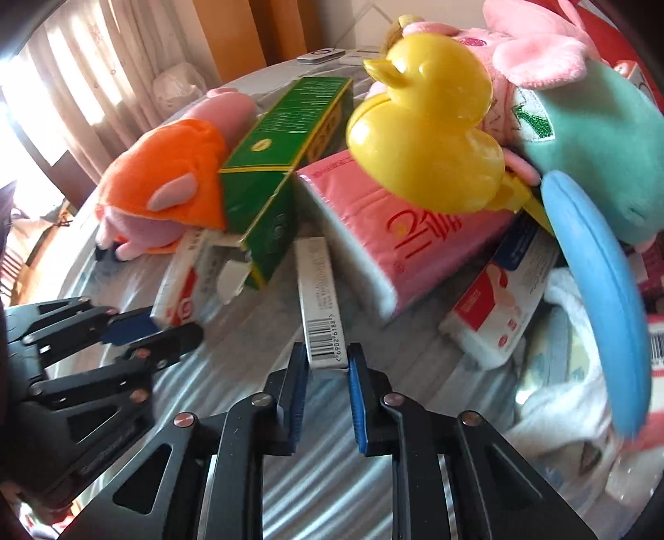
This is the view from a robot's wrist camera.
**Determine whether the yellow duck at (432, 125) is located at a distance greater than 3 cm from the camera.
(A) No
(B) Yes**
B

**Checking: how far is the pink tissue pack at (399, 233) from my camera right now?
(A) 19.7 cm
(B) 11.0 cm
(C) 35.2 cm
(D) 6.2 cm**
B

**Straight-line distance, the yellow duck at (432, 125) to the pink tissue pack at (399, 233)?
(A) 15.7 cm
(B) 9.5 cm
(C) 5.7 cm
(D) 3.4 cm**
C

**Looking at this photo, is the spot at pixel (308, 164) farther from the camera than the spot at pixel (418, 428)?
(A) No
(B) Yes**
B

